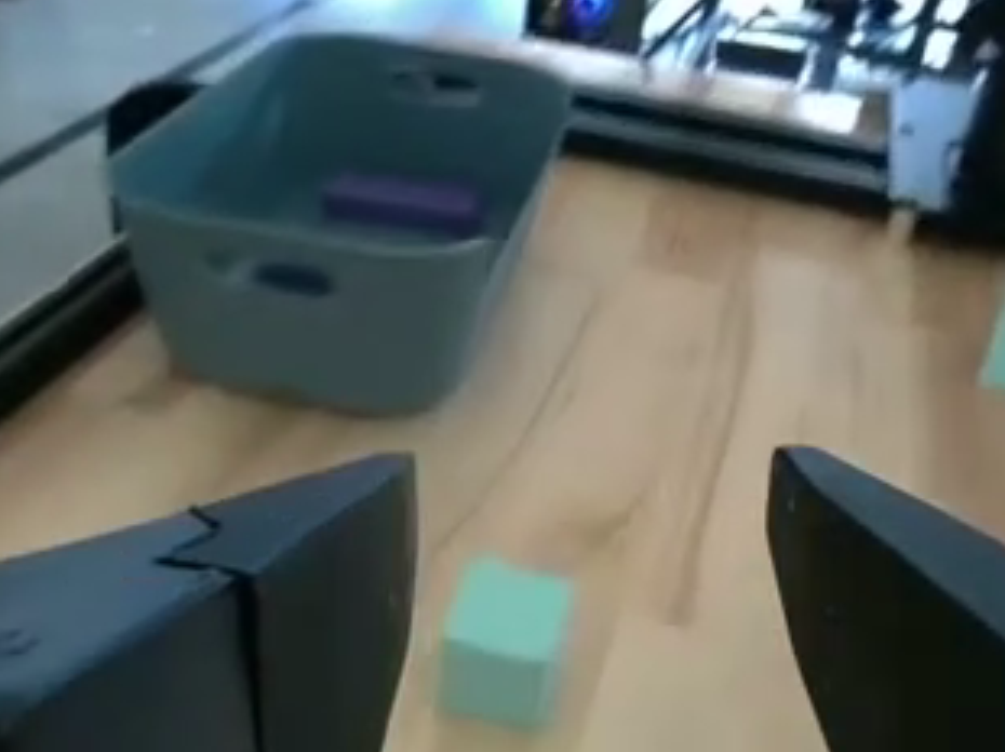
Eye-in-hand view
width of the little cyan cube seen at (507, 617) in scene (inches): 1.2
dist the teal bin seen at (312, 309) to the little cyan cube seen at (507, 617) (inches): 5.2
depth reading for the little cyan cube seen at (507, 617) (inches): 11.0
